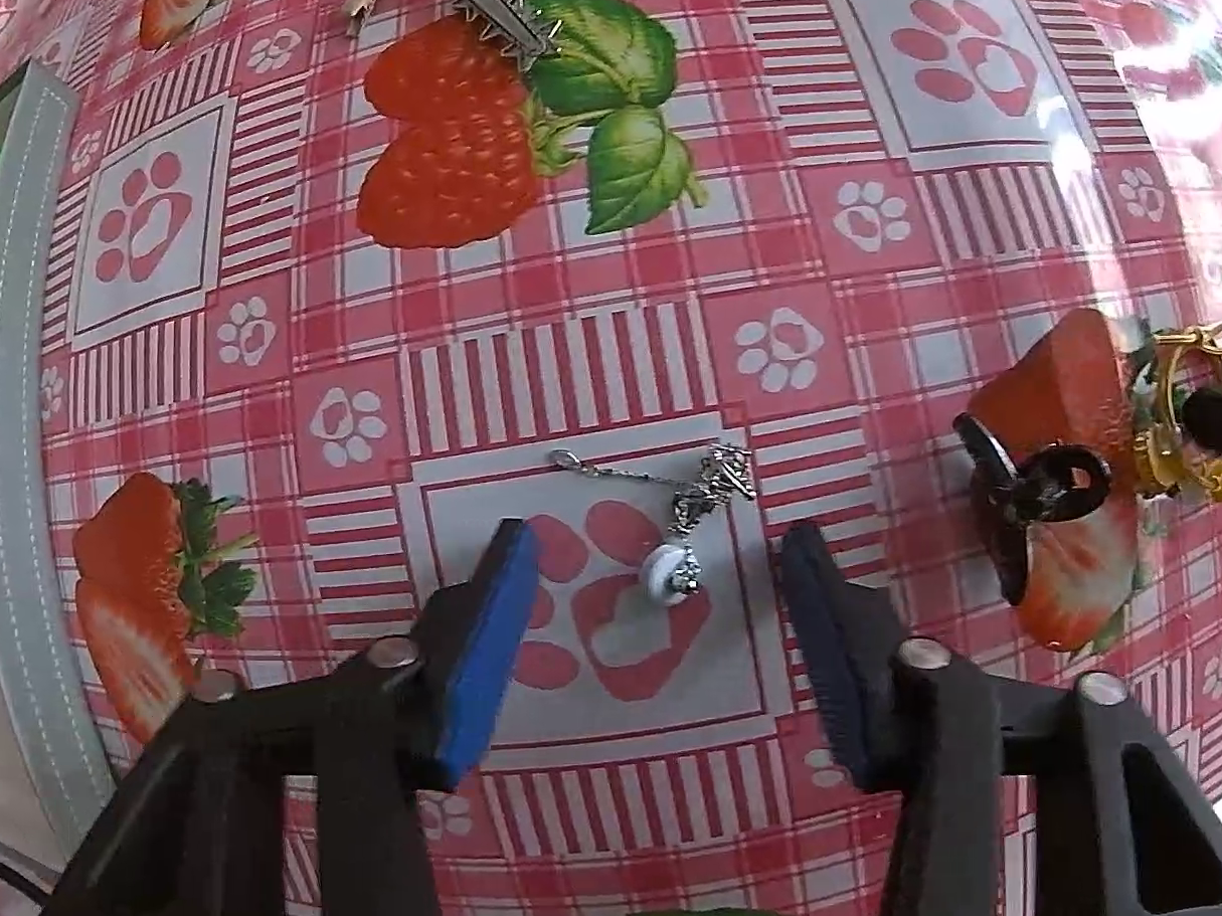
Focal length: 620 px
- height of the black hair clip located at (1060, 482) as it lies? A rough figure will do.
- Roughly 2 cm.
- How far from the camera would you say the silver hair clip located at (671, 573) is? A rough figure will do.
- Roughly 12 cm.
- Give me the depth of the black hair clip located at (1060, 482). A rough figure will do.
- Roughly 11 cm.
